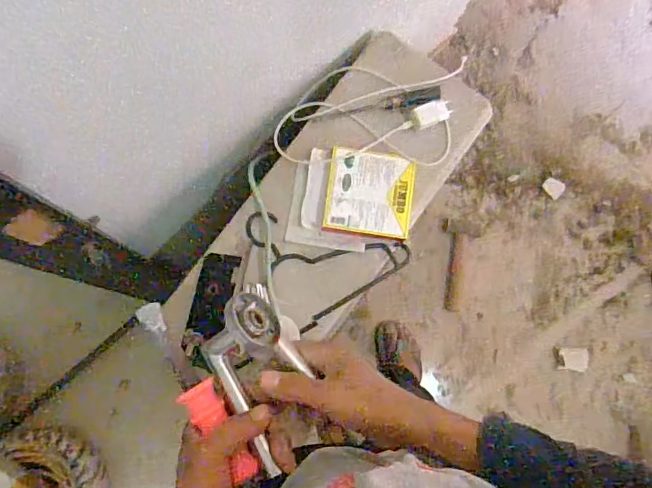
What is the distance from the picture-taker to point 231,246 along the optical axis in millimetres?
784

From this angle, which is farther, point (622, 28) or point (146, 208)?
point (622, 28)

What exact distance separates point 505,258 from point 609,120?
47.9cm

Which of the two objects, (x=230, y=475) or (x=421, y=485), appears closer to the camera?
(x=421, y=485)

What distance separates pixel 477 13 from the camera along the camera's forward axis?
4.795 feet

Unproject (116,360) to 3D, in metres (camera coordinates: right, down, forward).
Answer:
(-0.500, 0.278, 1.193)

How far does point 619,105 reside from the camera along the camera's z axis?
1410mm

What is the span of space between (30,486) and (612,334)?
1365mm

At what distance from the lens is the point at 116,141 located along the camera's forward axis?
79.8cm

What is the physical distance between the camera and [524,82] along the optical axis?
1.443 m

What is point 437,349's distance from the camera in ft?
4.134

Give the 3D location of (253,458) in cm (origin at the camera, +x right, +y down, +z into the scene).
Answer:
(-6.0, 17.7, 41.3)

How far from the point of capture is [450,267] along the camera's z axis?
1303 mm

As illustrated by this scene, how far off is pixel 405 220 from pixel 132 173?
0.446 m

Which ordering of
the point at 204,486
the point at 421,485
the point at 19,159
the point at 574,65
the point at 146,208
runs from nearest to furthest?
the point at 421,485 → the point at 204,486 → the point at 19,159 → the point at 146,208 → the point at 574,65

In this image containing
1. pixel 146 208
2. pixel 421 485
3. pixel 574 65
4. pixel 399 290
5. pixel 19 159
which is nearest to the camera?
pixel 421 485

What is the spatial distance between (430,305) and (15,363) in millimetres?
974

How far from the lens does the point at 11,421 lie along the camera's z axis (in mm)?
1049

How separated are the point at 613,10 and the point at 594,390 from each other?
1.075m

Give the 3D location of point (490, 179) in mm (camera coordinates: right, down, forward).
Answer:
(431, -170, 1369)

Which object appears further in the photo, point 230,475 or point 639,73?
point 639,73

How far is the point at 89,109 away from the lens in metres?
0.760

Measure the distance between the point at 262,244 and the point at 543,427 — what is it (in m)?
0.915
